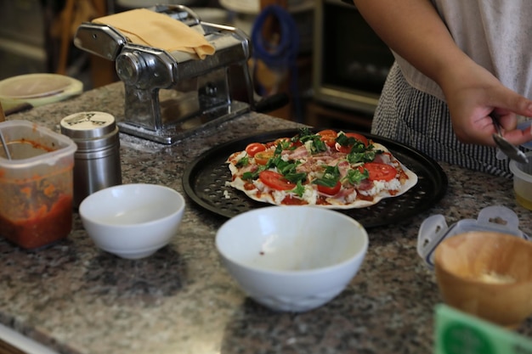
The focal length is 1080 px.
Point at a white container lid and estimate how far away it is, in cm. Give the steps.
Location: (482, 223)
Edges: (417, 240), (517, 216)
Span in pixels = sqrt((517 - 417)^2 + (240 - 216)^2) = 103 px
Actual span: about 11.1 cm
Distance from the camera = focal length * actual span / span in pixels = 1080 * 11.1 / 103 = 116.4 cm
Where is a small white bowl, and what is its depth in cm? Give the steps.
Location: (292, 255)
Edges: (217, 250), (364, 256)
Span in pixels = sqrt((364 - 217)^2 + (256 - 250)^2) = 147 px
Actual span: about 14.9 cm
Distance from the camera = focal length * actual span / span in pixels = 1080 * 14.9 / 147 = 109.5 cm
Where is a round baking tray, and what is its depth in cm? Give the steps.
Location: (374, 216)
Edges: (183, 177), (445, 188)
Span in pixels = sqrt((445 - 183)^2 + (188 - 177)^2) = 262 px
Actual span: about 31.6 cm
Distance from the camera = focal length * actual span / span in pixels = 1080 * 31.6 / 262 = 130.3 cm
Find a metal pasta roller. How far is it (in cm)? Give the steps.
Location: (178, 78)
Edges: (74, 42), (286, 98)
Span in pixels = sqrt((286 - 74)^2 + (98 - 42)^2) = 219 px
Actual span: about 30.7 cm
Distance from the camera = focal length * actual span / span in pixels = 1080 * 30.7 / 219 = 151.4 cm
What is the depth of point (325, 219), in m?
1.116
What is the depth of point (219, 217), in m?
1.229
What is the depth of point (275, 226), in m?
1.124
